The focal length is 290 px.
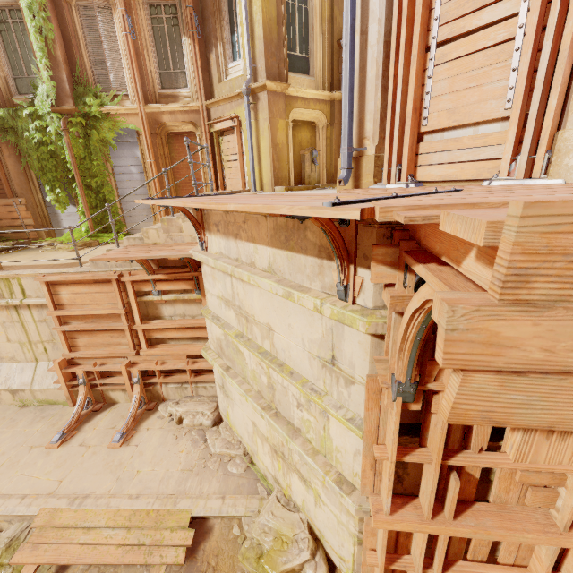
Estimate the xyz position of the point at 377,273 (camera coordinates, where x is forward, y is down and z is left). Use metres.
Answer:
(2.09, -0.09, -0.66)

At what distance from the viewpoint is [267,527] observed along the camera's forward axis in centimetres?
448

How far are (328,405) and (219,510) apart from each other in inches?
136

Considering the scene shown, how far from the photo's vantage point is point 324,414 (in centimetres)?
338

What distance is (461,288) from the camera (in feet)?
4.12

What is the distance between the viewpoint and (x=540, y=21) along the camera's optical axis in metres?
2.70

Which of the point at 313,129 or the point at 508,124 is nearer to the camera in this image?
the point at 508,124

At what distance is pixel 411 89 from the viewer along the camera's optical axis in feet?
12.0

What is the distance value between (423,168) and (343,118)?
135cm

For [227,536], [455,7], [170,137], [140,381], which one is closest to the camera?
[455,7]

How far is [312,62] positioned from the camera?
9906 millimetres

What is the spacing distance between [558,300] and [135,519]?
6588 millimetres

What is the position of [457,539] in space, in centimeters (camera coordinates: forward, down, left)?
(310, 274, -185)

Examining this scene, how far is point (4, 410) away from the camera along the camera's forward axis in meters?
7.56

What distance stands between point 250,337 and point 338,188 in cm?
288

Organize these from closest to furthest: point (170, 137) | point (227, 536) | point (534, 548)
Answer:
point (534, 548) → point (227, 536) → point (170, 137)

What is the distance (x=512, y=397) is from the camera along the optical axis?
2.46 feet

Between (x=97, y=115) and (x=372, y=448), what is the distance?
517 inches

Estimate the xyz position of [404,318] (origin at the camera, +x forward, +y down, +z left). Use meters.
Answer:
(2.02, 0.22, -0.83)

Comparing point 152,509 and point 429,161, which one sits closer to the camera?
point 429,161

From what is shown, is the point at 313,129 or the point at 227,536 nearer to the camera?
the point at 227,536

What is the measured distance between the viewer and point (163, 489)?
536 cm

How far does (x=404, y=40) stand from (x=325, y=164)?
297 inches
